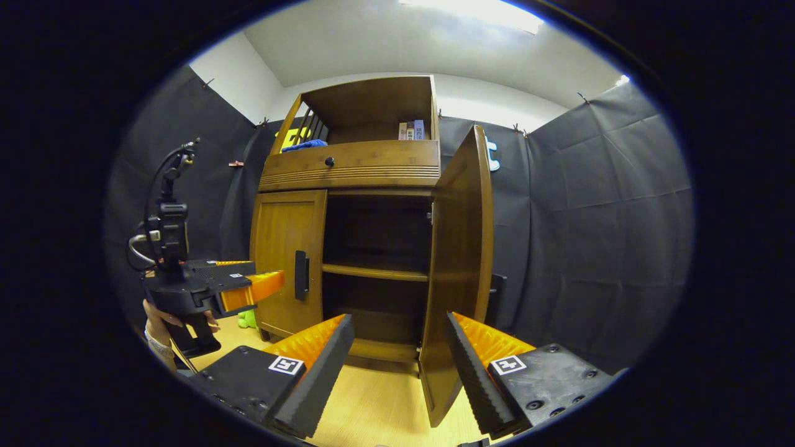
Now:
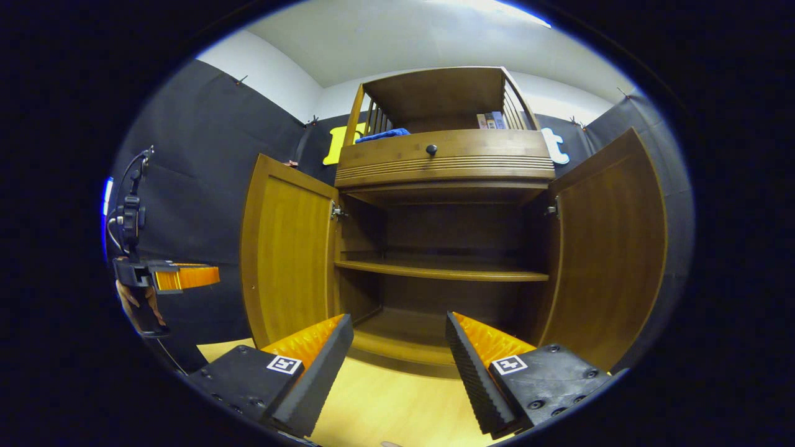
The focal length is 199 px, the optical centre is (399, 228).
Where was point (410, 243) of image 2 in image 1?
[328, 242]
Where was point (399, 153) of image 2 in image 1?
[307, 164]
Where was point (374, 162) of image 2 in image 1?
[287, 171]
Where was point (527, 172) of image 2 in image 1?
[409, 180]
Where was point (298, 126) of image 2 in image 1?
[249, 127]
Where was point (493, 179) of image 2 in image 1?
[377, 187]
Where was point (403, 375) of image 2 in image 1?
hidden
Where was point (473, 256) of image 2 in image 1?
[384, 255]
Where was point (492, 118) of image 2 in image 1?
[412, 127]
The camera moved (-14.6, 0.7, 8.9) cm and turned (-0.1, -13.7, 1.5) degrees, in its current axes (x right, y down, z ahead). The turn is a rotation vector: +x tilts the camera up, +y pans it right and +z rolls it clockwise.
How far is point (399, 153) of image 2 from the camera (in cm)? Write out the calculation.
In image 1: (307, 164)
Lens distortion: too large to triangulate
Depth ~ 47.7 cm
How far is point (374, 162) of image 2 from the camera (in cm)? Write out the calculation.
In image 1: (287, 171)
Lens distortion: too large to triangulate
Depth ~ 49.8 cm
